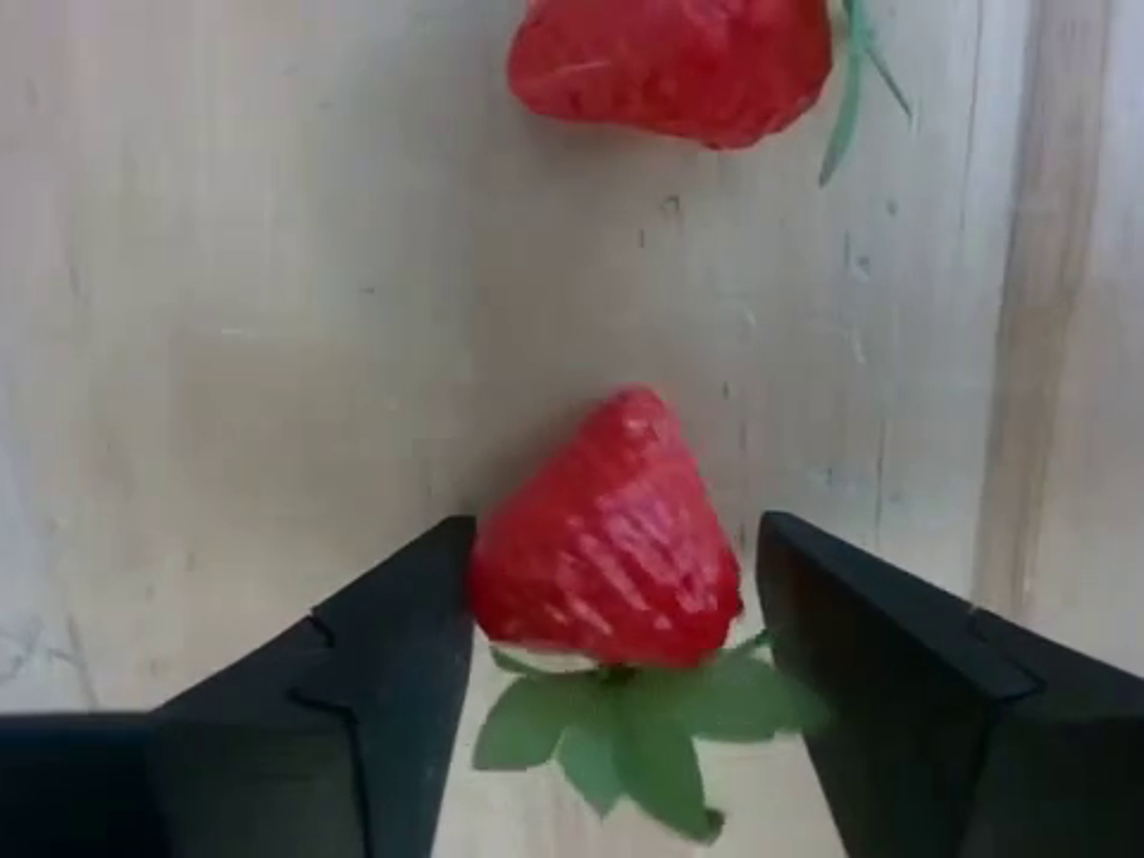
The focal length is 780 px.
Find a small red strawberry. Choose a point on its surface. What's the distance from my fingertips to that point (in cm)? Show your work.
Where the fingertips would meet: pixel (636, 556), depth ≈ 10.9 cm
Small red strawberry: pixel (611, 546), depth ≈ 8.3 cm
Ahead = object depth - fingertip depth = 8.3 - 10.9 = -2.6 cm
Right of the fingertips ≈ -0.5 cm
Down from the fingertips ≈ -0.5 cm
Total distance = √(ahead² + right² + down²) = √((-2.6)² + (-0.5)² + (-0.5)²) = 2.7 cm
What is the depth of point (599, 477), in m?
0.086
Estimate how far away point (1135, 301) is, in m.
0.102
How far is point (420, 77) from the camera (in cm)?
8.8
